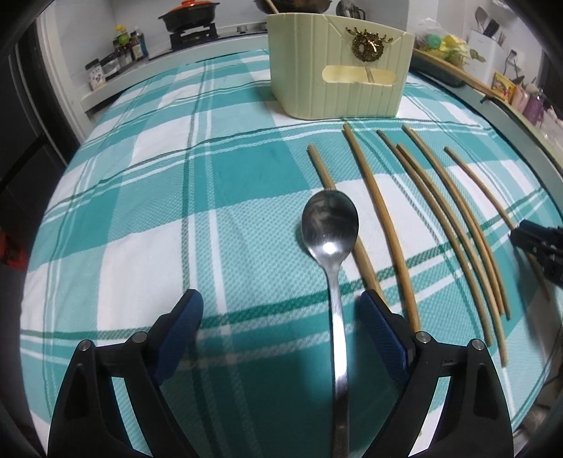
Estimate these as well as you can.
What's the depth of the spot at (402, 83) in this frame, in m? I'd say 0.187 m.
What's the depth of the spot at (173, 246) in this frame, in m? I'd say 0.137 m.
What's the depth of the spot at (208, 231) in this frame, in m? I'd say 0.143 m.
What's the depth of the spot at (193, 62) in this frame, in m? I'd say 0.451 m.
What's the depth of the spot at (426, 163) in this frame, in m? I'd say 0.180 m.
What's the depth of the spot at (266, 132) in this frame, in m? I'd say 0.206 m.
